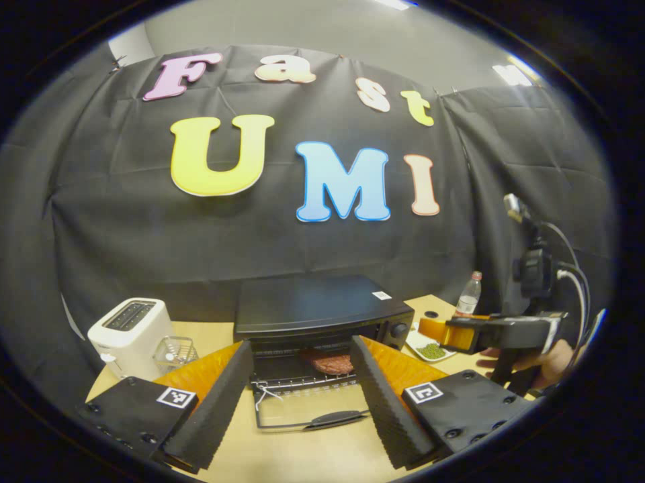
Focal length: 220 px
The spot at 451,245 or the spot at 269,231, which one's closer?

The spot at 269,231.

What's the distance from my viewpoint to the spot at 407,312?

Somewhere near 389 mm.

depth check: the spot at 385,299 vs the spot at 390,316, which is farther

It would be the spot at 385,299.

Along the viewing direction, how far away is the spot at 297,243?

It's 687 mm away.

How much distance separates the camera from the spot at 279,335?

I'd say 313 mm.

